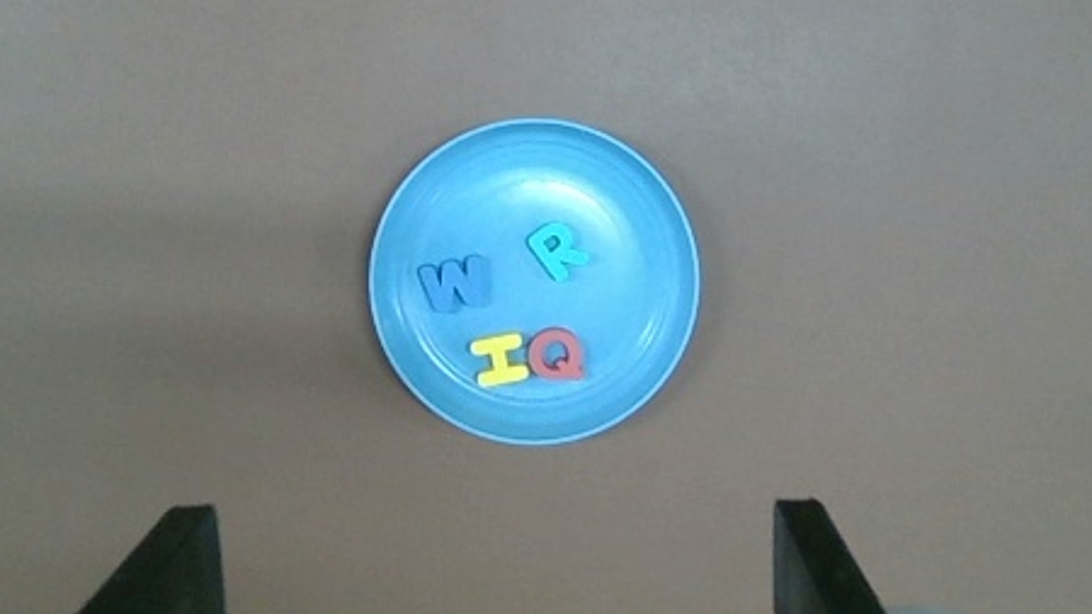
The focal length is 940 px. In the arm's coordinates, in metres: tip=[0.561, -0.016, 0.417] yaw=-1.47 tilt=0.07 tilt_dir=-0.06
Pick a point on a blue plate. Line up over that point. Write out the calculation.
Blue plate: at (537, 268)
Spot straight below the gripper: (529, 240)
Gap right in the picture ≈ 0.005 m
Gap up in the picture ≈ -0.018 m
Picture right, in the arm's axes = (cos(yaw), sin(yaw)) = (cos(-1.47), sin(-1.47)) = (0.101, -0.995)
Picture up, in the arm's axes = (-sin(yaw), cos(yaw)) = (0.995, 0.101)
Move = gap right × picture right + gap up × picture up = 0.005 × (0.101, -0.995) + (-0.018) × (0.995, 0.101) = (-0.017, -0.007) m
New position = tip + move = (0.561, -0.016) + (-0.017, -0.007) = (0.544, -0.023) m
Distance to move = √((-0.017)² + (-0.007)²) = 0.018 m
Lined up before the move (within 0.02 m)? 0.018 < 0.02, so yes
